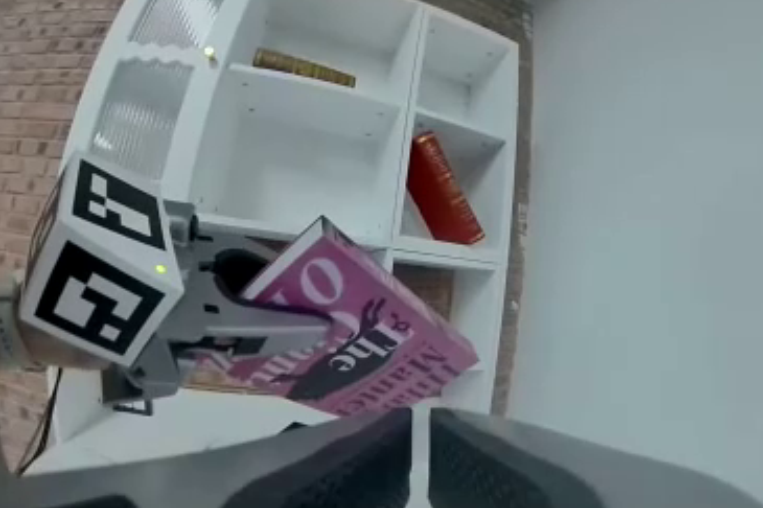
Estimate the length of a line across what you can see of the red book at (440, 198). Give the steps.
Physical size ≈ 25.7 cm
Edges: (412, 142), (462, 243)
Size in pixels = sqrt((462 - 412)^2 + (243 - 142)^2) = 113 px
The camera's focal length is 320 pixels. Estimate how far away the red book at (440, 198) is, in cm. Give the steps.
Depth = focal length * physical size / size in pixels = 320 * 25.7 / 113 = 72.8 cm
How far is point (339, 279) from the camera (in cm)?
22.2
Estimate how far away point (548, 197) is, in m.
1.08
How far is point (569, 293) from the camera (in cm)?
94.5
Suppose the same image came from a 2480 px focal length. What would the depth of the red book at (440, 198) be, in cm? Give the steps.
Depth = focal length * physical size / size in pixels = 2480 * 25.7 / 113 = 564.0 cm
